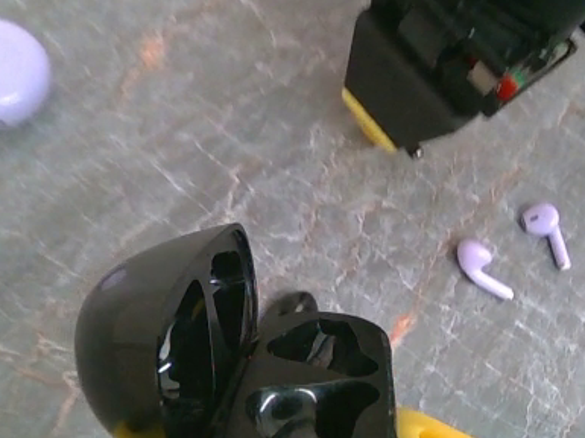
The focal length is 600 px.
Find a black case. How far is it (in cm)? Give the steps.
Position in the image: (287, 399)
Edges: (93, 407), (394, 407)
Apparent size = 394 - 93 = 301 px
True size ≈ 3.5 cm
Depth = focal length * true size / apparent size = 600 * 3.5 / 301 = 7.0 cm
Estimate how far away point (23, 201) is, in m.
0.23
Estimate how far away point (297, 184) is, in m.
0.27
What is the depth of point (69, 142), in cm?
24.7
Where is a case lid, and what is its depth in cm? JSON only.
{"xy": [166, 327], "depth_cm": 6.3}
